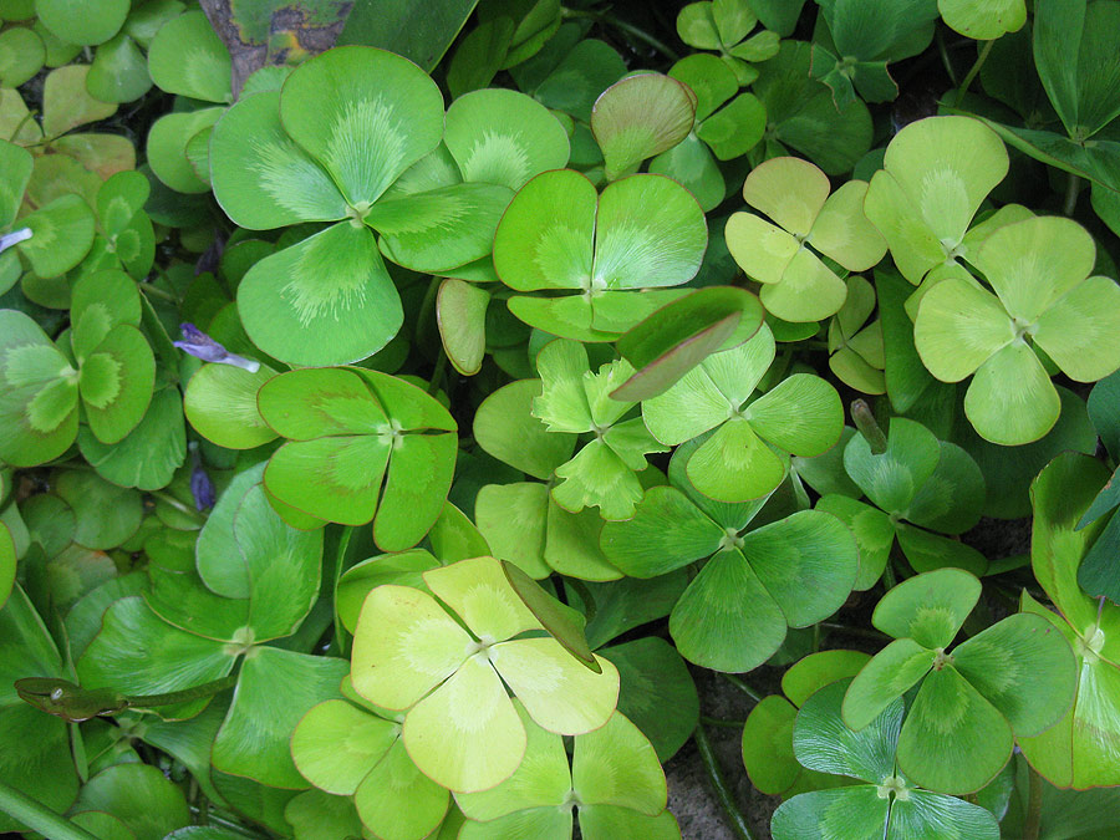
To fit around the yellow-green clover leaf near (471, 675), the fingers should spread 42 millimetres.
The distance from the camera to the yellow-green clover leaf near (471, 675) is 172 millimetres.
